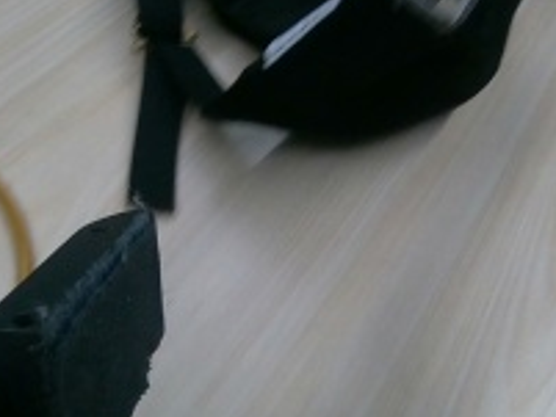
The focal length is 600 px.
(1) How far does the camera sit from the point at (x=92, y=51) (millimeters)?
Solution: 270 mm from the camera.
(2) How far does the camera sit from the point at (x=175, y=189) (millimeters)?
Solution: 227 mm from the camera.
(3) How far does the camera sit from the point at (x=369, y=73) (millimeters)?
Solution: 200 mm from the camera.
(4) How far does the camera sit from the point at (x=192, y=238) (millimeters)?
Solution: 216 mm from the camera.
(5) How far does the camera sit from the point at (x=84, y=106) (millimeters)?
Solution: 252 mm from the camera.
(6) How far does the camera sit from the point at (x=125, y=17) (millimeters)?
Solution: 283 mm from the camera.
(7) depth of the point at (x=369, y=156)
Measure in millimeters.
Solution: About 237 mm from the camera.
